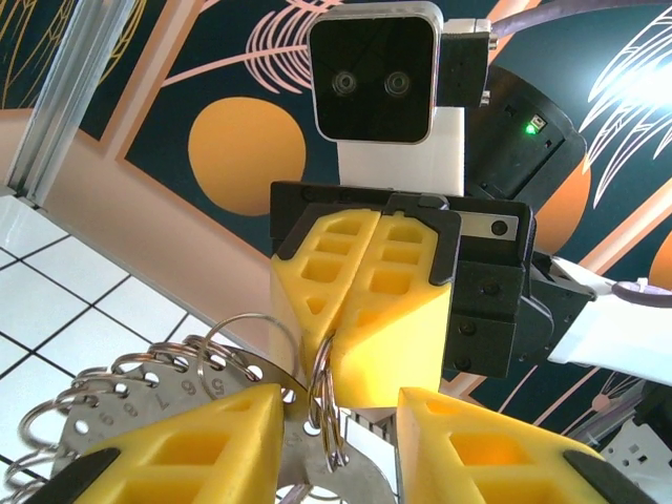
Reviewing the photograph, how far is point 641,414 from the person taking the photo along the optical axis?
37.2 cm

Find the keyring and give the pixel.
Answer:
(158,404)

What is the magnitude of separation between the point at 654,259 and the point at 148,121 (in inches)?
31.22

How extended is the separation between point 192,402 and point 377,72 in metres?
0.115

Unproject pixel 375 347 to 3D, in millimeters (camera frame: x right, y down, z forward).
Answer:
(9, 21, 95)

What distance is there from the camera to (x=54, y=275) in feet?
1.711

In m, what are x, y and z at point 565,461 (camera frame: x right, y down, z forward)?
(0.034, 0.031, 0.061)

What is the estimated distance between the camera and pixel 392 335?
97mm

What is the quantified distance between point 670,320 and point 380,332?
0.900ft

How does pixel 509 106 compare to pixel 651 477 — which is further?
pixel 651 477

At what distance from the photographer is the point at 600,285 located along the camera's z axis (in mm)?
274

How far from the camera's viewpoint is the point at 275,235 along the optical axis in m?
0.172

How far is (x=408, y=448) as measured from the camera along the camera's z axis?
82 mm

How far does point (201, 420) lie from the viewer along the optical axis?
73 millimetres

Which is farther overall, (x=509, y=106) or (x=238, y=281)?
(x=238, y=281)

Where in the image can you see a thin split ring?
[332,404]

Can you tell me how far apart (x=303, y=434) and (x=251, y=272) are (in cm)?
60.5

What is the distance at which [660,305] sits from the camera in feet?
0.889

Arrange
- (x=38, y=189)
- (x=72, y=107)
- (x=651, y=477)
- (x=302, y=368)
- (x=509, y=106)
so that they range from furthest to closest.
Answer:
(x=38, y=189) > (x=72, y=107) > (x=651, y=477) > (x=509, y=106) > (x=302, y=368)
